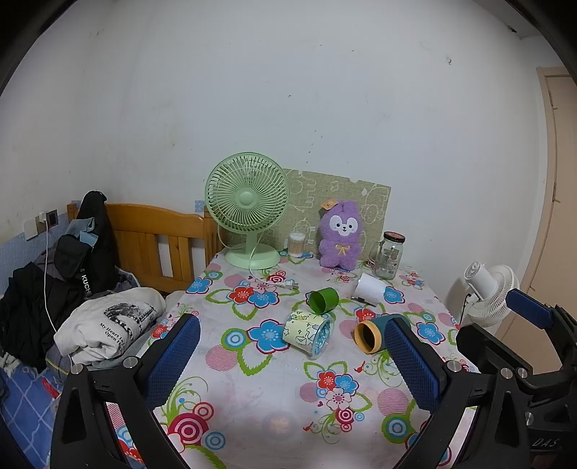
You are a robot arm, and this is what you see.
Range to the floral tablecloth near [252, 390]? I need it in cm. From the viewpoint of this photo, the floral tablecloth near [252, 390] is 28.0cm away.
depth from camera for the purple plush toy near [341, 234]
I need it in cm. From the viewpoint of this photo, the purple plush toy near [341, 234] is 67.0cm away.
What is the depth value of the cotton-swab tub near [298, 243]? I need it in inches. The cotton-swab tub near [298, 243] lies at roughly 29.0in from the camera.
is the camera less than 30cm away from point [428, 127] no
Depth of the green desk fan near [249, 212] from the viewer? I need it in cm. The distance from the camera to the green desk fan near [249, 212] is 53.9cm.
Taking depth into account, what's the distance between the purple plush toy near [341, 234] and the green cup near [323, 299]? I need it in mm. The straight-line distance between the purple plush toy near [341, 234] and the green cup near [323, 299] is 253mm.
